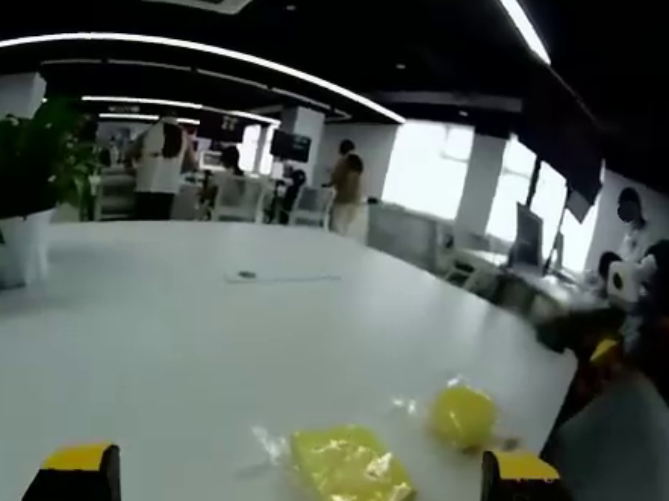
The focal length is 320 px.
Query: Determine the additional camera distance of the point at (x=483, y=191) over the point at (x=527, y=133). I need it in centimeters.
Result: The point at (x=483, y=191) is farther by 387.2 cm.
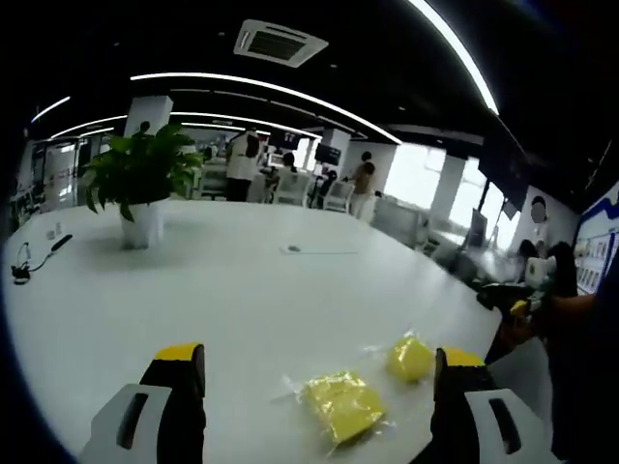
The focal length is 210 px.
Query: Determine the additional camera distance of the large white table seen at (x=222, y=289) over the rounder block seen at (x=410, y=359). I need it in centimeters.
Result: The large white table seen at (x=222, y=289) is farther by 10.5 cm.
